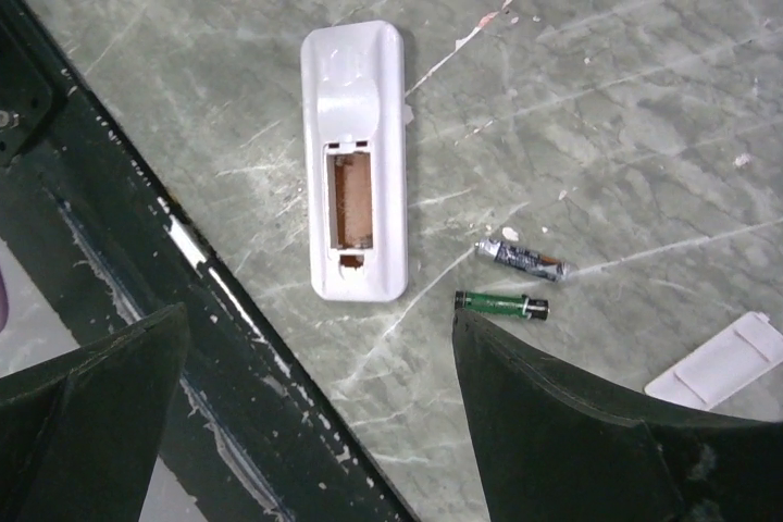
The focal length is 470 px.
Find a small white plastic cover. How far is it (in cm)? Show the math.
Position in the image: (748, 348)
Endpoints: (702, 345), (734, 392)
Size in the image = √((734 - 702)² + (392 - 345)²) = 57 px
Physical size ≈ 2.4 cm
Depth = focal length · physical size / size in the image = 470 · 2.4 / 57 = 19.8 cm
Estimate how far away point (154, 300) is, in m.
0.294
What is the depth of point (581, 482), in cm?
7.1
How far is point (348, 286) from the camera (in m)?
0.233
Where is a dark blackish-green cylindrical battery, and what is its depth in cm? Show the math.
Position in the image: (501, 305)
Endpoints: (454, 299), (548, 309)
Size in the image = √((548 - 454)² + (309 - 299)²) = 95 px
Physical size ≈ 4.3 cm
Depth = focal length · physical size / size in the image = 470 · 4.3 / 95 = 21.3 cm
